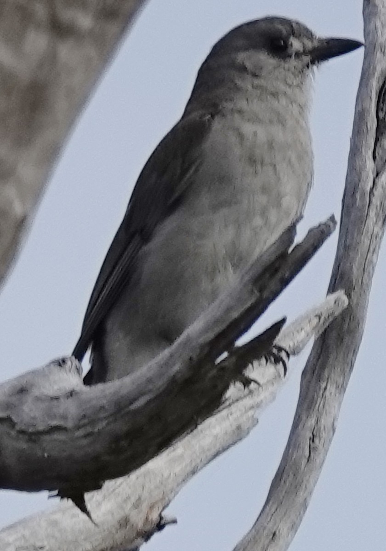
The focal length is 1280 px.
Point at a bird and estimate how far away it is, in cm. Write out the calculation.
Position in the image: (210, 193)
Edges: (94, 383), (307, 27)
Span in the image = √((307 − 94)² + (383 − 27)²) = 415 px
Actual span ≈ 15.5 cm
Distance = focal length × actual span / span in the image = 1280 × 15.5 / 415 = 47.8 cm
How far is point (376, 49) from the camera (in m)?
0.402
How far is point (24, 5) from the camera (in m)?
0.205
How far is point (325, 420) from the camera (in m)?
0.369
